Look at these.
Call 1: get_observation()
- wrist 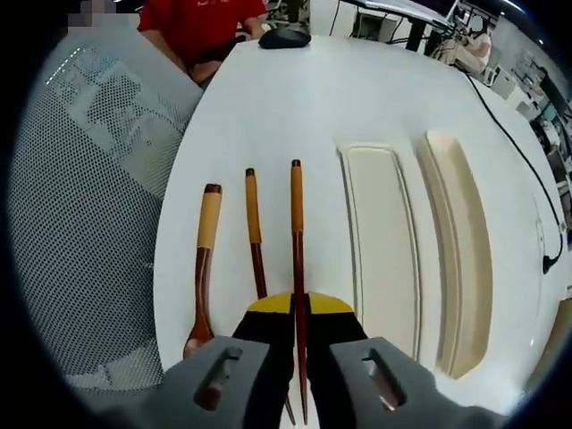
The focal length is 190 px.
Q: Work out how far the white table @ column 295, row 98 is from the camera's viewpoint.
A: Its depth is about 191 millimetres.
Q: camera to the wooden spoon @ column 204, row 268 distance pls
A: 126 millimetres, roughly.
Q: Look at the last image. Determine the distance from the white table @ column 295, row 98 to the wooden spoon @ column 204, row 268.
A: Straight line: 197 millimetres.
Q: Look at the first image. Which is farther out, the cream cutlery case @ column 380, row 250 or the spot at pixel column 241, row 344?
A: The farther one is the cream cutlery case @ column 380, row 250.
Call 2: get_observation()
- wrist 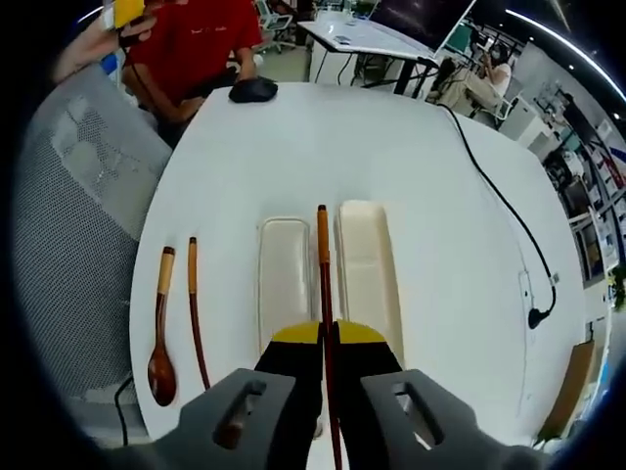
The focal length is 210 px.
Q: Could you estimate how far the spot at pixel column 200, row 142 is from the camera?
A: About 270 millimetres.
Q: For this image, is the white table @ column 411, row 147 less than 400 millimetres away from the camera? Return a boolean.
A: True
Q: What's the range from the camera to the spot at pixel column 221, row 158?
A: 257 millimetres from the camera.
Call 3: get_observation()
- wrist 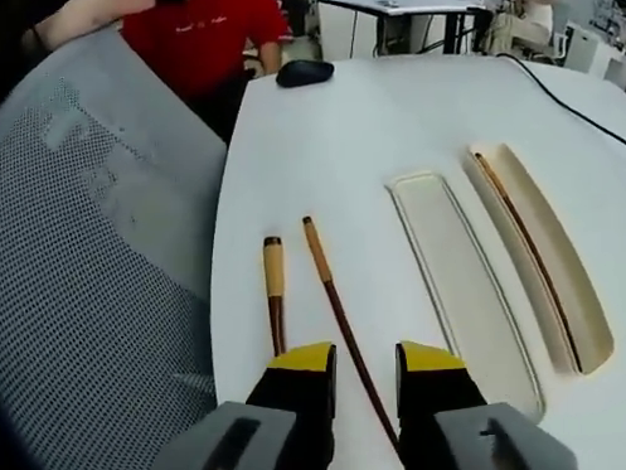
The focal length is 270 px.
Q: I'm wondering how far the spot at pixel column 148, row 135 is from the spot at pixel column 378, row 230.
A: It's about 244 millimetres.
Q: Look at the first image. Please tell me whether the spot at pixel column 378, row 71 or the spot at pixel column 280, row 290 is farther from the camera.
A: The more distant is the spot at pixel column 378, row 71.
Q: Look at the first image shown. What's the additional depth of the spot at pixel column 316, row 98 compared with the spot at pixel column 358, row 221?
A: Around 51 millimetres deeper.
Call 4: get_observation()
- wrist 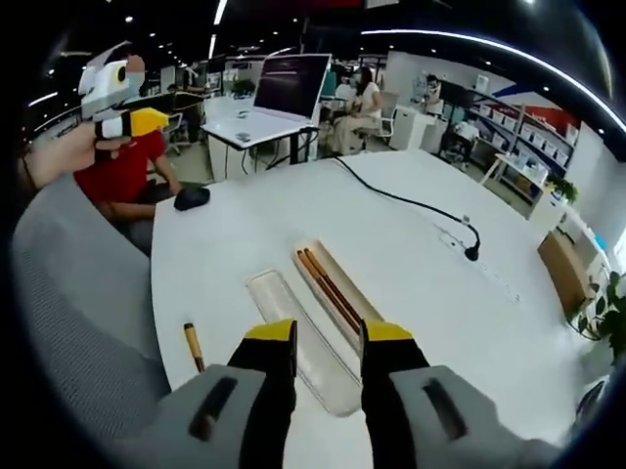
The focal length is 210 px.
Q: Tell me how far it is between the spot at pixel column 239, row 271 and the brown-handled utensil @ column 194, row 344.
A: Estimated: 143 millimetres.
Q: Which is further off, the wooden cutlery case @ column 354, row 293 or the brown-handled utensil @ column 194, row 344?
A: Probably the wooden cutlery case.
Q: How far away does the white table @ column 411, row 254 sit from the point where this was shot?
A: Around 380 millimetres.
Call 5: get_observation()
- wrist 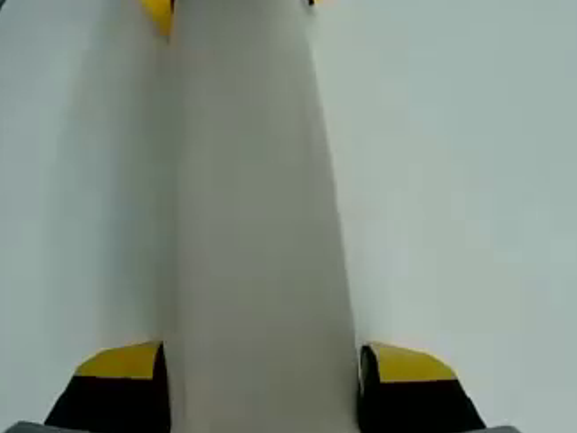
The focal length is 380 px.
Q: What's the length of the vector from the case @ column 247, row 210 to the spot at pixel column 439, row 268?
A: Best guess: 81 millimetres.
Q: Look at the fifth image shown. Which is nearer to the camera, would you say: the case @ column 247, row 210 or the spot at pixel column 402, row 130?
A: It looks like the case @ column 247, row 210 is nearer.
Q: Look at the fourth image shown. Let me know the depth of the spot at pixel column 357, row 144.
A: I'd estimate 2517 millimetres.
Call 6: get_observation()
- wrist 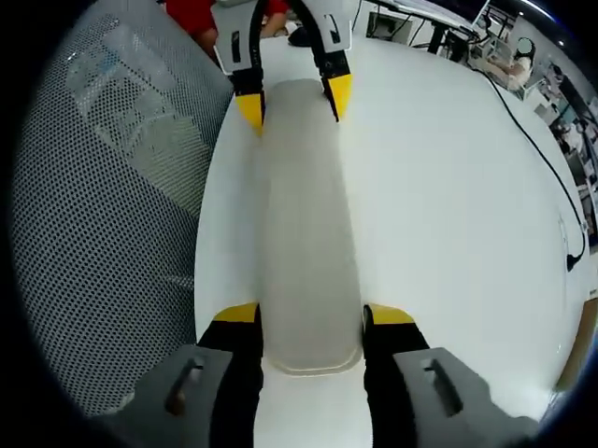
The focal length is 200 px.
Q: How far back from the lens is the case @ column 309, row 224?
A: 113 millimetres or so.
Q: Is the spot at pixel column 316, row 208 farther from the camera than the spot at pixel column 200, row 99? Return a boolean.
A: False
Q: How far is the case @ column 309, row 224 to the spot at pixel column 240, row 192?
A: About 73 millimetres.
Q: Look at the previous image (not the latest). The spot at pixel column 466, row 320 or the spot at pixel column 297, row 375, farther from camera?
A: I think the spot at pixel column 466, row 320.
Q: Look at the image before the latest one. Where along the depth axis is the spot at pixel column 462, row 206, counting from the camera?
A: Depth: 148 millimetres.
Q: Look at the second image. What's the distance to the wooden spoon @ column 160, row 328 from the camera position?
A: About 149 millimetres.
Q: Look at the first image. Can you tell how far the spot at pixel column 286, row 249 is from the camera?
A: Depth: 135 millimetres.
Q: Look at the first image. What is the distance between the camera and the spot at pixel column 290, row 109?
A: Approximately 185 millimetres.
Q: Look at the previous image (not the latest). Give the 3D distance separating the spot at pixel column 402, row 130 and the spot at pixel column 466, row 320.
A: That's roughly 85 millimetres.
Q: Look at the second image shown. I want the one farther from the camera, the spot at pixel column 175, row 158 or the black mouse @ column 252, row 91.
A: The black mouse @ column 252, row 91, I'd say.
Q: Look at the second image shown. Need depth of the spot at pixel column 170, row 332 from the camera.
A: Its depth is about 155 millimetres.
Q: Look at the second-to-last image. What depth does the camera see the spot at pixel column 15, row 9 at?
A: Maybe 172 millimetres.
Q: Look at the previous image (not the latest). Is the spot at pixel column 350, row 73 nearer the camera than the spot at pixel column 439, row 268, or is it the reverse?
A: The spot at pixel column 439, row 268 is nearer.
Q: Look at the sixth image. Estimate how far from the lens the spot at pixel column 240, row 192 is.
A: Roughly 153 millimetres.
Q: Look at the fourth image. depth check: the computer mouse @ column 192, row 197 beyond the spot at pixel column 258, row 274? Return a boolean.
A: True
